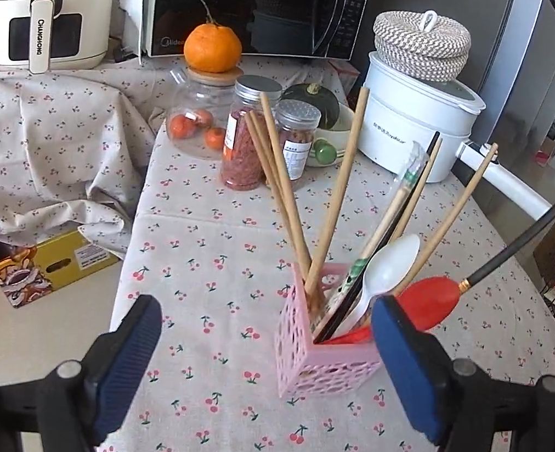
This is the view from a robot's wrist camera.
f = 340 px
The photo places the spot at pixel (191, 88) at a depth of 44 cm.
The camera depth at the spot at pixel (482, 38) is 55 cm.
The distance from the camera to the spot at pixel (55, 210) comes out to 52 cm.
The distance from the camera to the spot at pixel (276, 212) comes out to 44 cm.
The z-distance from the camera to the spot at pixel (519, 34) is 48 cm.
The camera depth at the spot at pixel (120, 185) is 57 cm.
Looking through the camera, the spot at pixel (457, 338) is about 34 cm away.
